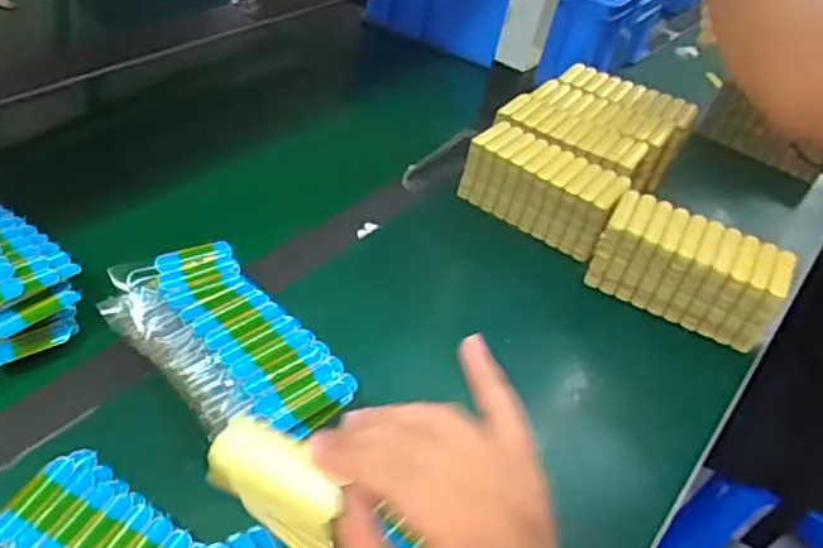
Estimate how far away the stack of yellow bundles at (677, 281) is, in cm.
66.0
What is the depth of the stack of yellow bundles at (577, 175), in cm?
79.1
